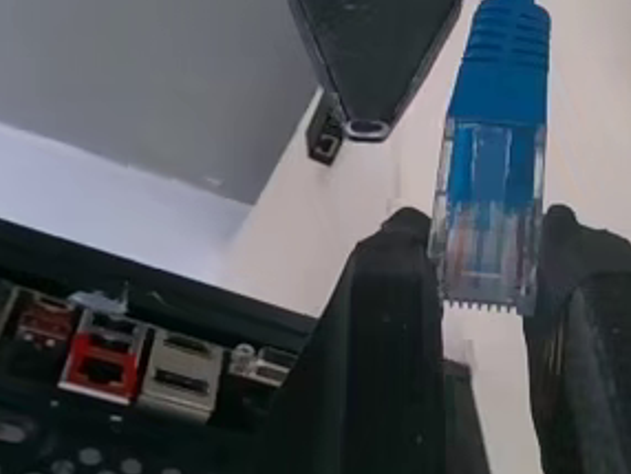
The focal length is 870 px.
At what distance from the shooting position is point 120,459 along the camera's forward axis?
0.753ft

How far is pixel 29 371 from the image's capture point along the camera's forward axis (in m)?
0.242

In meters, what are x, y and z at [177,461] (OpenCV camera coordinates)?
(-0.035, 0.058, 0.235)

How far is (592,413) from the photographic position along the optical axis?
0.226 feet

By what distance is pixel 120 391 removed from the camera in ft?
0.805

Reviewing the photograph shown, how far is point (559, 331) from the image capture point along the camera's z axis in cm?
7.8

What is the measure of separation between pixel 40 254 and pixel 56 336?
0.102 ft

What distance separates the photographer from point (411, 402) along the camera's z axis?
67mm

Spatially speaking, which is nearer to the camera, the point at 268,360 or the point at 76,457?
the point at 76,457

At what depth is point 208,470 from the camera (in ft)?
0.777

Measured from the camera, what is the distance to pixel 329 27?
0.128 metres

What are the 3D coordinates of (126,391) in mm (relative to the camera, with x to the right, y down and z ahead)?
(-51, 42, 246)

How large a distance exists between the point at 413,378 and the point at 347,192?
0.440 m

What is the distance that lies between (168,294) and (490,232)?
20.1 centimetres

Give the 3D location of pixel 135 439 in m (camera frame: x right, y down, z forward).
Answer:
(-0.046, 0.052, 0.235)

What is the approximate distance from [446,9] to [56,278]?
17.4cm

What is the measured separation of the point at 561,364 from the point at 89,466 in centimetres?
17.3

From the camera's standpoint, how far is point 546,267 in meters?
0.084

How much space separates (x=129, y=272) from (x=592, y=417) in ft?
0.737
